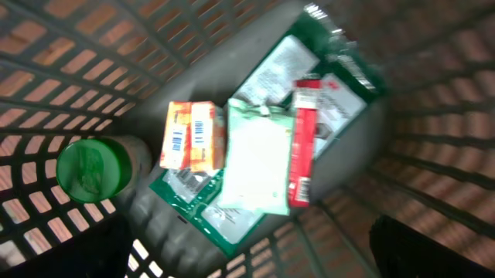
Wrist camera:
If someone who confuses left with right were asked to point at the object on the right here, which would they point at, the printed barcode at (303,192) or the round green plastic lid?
the round green plastic lid
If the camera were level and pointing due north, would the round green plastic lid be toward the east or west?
west
